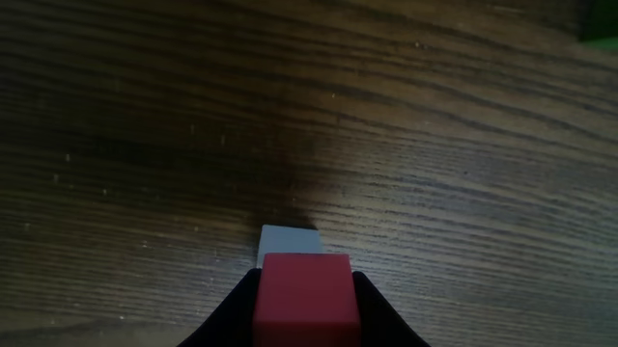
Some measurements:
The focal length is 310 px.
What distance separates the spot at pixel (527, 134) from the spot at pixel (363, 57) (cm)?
8.1
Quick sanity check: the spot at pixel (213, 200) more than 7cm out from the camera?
Yes.
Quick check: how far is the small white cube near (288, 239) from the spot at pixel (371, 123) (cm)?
6.0
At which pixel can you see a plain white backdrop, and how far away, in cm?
Not in this picture.
